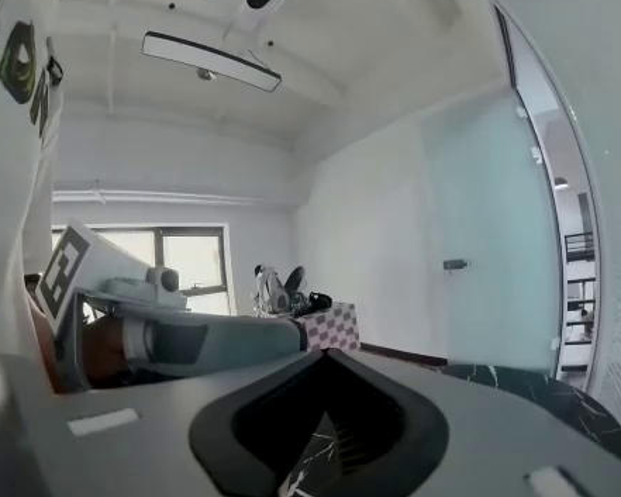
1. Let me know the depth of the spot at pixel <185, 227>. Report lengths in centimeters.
287.5 cm.
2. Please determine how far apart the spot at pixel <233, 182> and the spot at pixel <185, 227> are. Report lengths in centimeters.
95.7 cm.
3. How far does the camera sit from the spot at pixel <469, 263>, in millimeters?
1510 mm.
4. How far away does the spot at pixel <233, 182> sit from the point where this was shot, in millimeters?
2892 mm.
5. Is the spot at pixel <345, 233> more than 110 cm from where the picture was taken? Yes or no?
Yes.
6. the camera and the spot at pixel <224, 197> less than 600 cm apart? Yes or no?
Yes.
